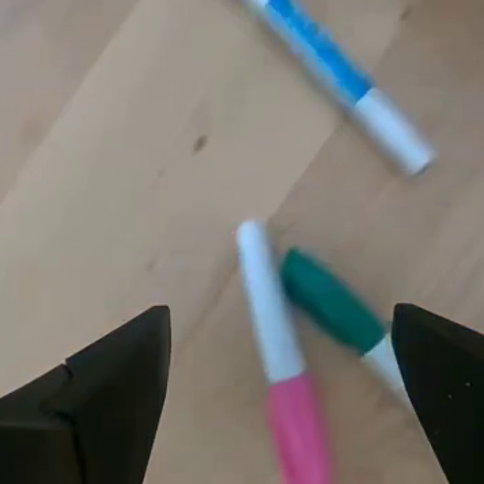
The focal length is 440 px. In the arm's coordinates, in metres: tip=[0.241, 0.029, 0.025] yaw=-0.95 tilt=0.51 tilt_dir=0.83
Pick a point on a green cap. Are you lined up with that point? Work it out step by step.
Green cap: pixel (320, 294)
Where the gripper would land: (281, 318)
Gap right in the picture ≈ 0.012 m
Gap up in the picture ≈ 0.006 m
Picture right, in the arm's axes = (cos(yaw), sin(yaw)) = (cos(-0.95), sin(-0.95)) = (0.582, -0.813)
Picture up, in the arm's axes = (-sin(yaw), cos(yaw)) = (0.813, 0.582)
Move = gap right × picture right + gap up × picture up = 0.012 × (0.582, -0.813) + 0.006 × (0.813, 0.582) = (0.012, -0.006) m
Goal = tip + move = (0.241, 0.029) + (0.012, -0.006) = (0.253, 0.023) m
Distance to move = √(0.012² + (-0.006)²) = 0.013 m
Lined up (within 0.02 m)? 0.013 < 0.02, so yes
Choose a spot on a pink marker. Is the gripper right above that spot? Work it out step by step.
Pink marker: pixel (295, 420)
Where the gripper would land: (281, 318)
Gap right in the picture ≈ 0.004 m
Gap up in the picture ≈ -0.031 m
Picture right, in the arm's axes = (cos(yaw), sin(yaw)) = (cos(-0.95), sin(-0.95)) = (0.582, -0.813)
Picture up, in the arm's axes = (-sin(yaw), cos(yaw)) = (0.813, 0.582)
Move = gap right × picture right + gap up × picture up = 0.004 × (0.582, -0.813) + (-0.031) × (0.813, 0.582) = (-0.023, -0.021) m
Goal = tip + move = (0.241, 0.029) + (-0.023, -0.021) = (0.218, 0.008) m
Distance to move = √((-0.023)² + (-0.021)²) = 0.031 m
Lined up (within 0.02 m)? 0.031 ≥ 0.02, so no
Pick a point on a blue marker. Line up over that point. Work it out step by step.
Blue marker: pixel (374, 110)
Where the gripper would land: (281, 318)
Gap right in the picture ≈ 0.032 m
Gap up in the picture ≈ 0.065 m
Picture right, in the arm's axes = (cos(yaw), sin(yaw)) = (cos(-0.95), sin(-0.95)) = (0.582, -0.813)
Picture up, in the arm's axes = (-sin(yaw), cos(yaw)) = (0.813, 0.582)
Move = gap right × picture right + gap up × picture up = 0.032 × (0.582, -0.813) + 0.065 × (0.813, 0.582) = (0.071, 0.012) m
Goal = tip + move = (0.241, 0.029) + (0.071, 0.012) = (0.312, 0.041) m
Distance to move = √(0.071² + 0.012²) = 0.072 m
Already lined up (within 0.02 m)? 0.072 ≥ 0.02, so no
